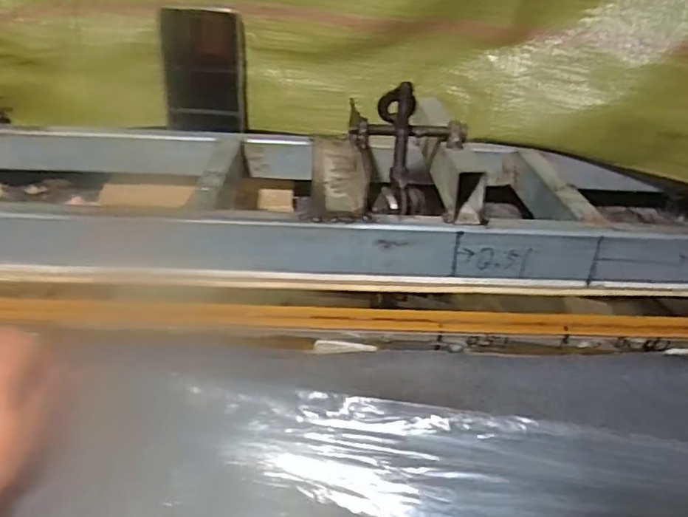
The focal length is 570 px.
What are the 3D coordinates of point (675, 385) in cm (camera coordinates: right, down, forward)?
(27.1, 10.3, 46.7)

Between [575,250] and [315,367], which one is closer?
[575,250]

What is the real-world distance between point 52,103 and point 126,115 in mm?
70

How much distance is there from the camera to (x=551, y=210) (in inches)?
18.87

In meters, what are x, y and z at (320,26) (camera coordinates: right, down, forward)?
(-0.022, -0.221, 0.546)

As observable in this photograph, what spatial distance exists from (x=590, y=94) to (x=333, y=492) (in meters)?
0.402

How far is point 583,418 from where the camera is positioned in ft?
1.483

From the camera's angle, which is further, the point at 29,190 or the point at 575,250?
the point at 29,190

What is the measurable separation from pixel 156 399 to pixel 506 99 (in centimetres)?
40.7

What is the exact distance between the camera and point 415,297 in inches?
20.35

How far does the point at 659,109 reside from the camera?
50.8cm

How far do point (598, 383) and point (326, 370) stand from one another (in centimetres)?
22.3

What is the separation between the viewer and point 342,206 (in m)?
0.409

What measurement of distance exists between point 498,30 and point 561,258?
0.787 ft

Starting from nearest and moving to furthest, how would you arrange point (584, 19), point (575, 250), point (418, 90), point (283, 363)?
point (575, 250) → point (283, 363) → point (584, 19) → point (418, 90)

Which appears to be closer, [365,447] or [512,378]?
[365,447]

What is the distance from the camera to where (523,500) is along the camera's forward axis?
0.378 meters

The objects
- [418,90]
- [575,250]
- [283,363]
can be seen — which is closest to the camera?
[575,250]

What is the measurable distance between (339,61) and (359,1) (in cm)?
6.0

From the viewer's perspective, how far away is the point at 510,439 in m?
0.393

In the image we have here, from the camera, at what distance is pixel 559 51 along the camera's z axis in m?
0.516

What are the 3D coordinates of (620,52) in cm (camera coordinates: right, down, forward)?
(24.0, -17.9, 49.6)

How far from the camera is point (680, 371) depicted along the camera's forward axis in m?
0.474
